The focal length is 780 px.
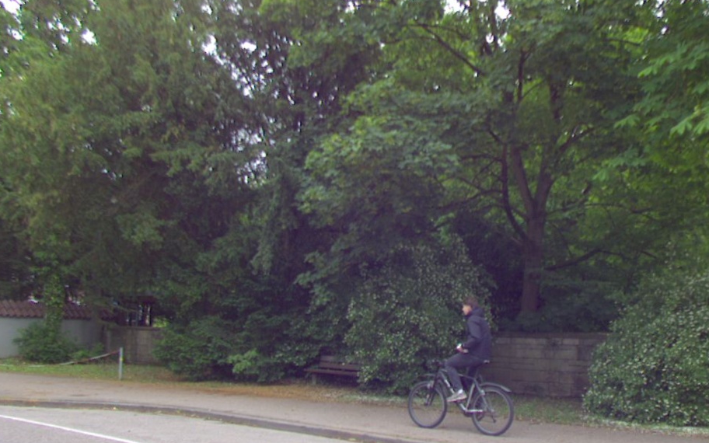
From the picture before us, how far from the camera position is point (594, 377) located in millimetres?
14800

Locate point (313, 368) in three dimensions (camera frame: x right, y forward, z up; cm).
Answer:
(-93, 1773, -331)

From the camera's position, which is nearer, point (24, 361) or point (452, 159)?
point (452, 159)

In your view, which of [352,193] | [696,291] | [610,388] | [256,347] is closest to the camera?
[696,291]

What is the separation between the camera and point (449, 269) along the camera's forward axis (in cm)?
1606

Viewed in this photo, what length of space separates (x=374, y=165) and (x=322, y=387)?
6333 millimetres

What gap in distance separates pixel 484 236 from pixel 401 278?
2841mm

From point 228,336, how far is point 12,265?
12.0 meters

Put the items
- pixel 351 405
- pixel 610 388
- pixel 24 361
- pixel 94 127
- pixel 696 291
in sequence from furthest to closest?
pixel 24 361 → pixel 94 127 → pixel 351 405 → pixel 610 388 → pixel 696 291

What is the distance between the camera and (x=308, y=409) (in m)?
13.5

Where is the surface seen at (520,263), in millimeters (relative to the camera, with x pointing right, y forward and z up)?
(3809, 17581, -927)

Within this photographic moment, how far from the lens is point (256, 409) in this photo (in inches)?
524

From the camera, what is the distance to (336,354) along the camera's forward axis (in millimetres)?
17745

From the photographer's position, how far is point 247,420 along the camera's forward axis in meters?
11.9

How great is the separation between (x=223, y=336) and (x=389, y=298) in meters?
4.41

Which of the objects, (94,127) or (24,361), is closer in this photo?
(94,127)

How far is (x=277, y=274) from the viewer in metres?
19.2

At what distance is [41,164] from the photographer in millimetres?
16467

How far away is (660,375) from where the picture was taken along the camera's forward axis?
1133 centimetres

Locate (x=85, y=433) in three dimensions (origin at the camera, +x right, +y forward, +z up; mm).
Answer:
(-3592, 10350, -2756)

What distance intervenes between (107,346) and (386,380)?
15.7 meters

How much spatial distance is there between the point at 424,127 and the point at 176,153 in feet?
23.1

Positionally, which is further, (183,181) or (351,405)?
(183,181)
